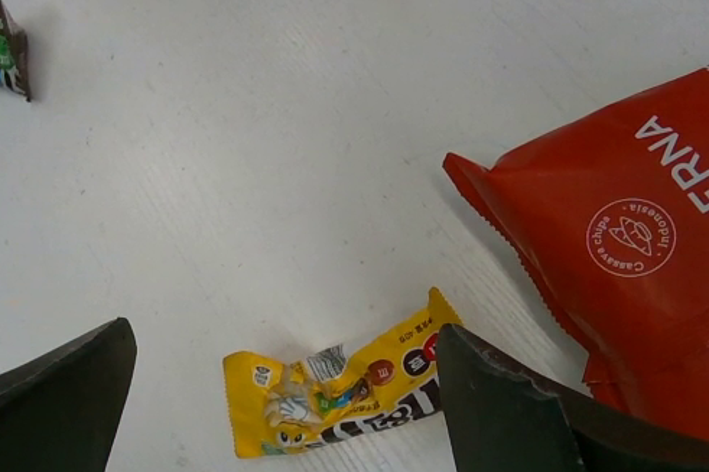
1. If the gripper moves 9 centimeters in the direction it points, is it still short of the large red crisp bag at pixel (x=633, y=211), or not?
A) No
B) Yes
A
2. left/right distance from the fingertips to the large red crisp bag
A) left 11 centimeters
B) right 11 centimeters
B
